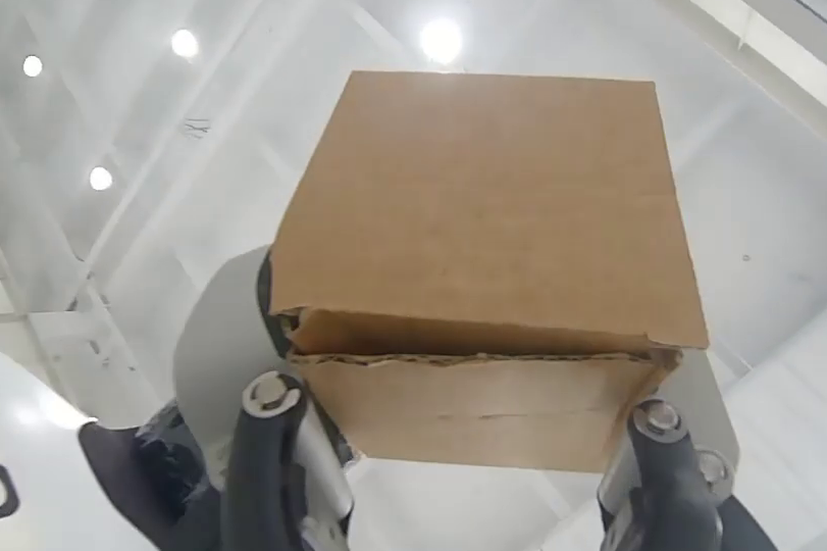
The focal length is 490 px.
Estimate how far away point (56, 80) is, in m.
5.29
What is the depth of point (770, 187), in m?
4.14
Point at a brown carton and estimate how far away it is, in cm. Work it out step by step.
Location: (483, 277)
Edges: (274, 256), (694, 281)
Size in the image = sqrt((694 - 274)**2 + (281 - 256)**2) = 421 px
Physical size ~ 7.8 cm
Depth = focal length * physical size / size in the image = 490 * 7.8 / 421 = 9.1 cm
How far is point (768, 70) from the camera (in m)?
4.14
